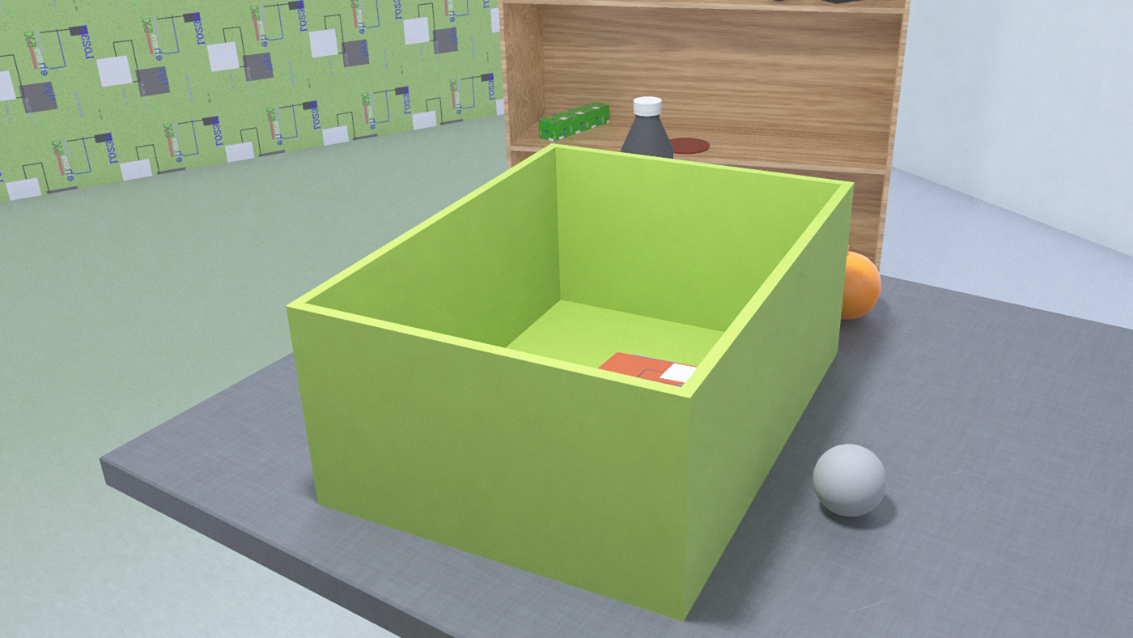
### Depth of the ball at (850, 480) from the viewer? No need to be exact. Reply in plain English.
About 757 millimeters from the camera.

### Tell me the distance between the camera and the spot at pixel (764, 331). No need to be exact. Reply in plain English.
744 millimeters, roughly.

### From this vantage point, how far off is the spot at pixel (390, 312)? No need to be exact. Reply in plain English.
About 842 millimeters.

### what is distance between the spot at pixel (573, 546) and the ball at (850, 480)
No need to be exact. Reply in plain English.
206 millimeters or so.

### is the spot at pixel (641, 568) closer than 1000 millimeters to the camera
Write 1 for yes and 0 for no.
1

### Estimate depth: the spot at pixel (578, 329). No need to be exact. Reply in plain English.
Maybe 1059 millimeters.

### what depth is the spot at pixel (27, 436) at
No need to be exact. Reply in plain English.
Approximately 2478 millimeters.

